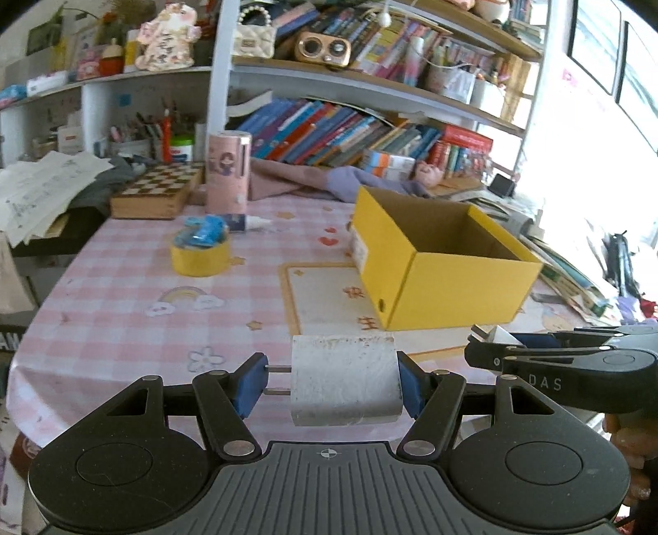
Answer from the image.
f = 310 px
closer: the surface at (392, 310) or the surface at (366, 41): surface at (392, 310)
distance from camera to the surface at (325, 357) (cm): 13.2
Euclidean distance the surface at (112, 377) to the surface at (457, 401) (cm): 32.1
